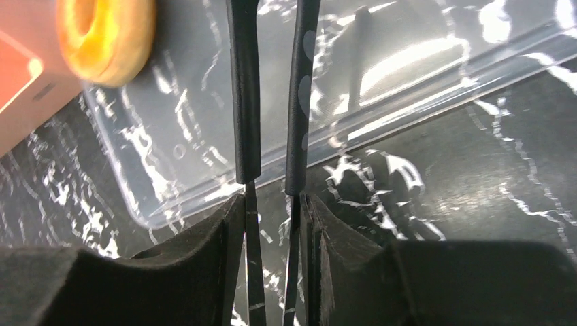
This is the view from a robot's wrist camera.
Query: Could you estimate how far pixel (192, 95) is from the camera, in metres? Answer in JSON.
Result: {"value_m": 0.227}
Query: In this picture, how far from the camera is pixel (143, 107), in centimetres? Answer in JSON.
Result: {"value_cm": 24.7}
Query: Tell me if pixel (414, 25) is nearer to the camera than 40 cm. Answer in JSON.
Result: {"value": true}
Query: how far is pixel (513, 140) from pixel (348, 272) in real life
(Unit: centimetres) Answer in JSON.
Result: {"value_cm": 15.3}
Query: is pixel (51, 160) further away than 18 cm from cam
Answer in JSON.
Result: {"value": true}
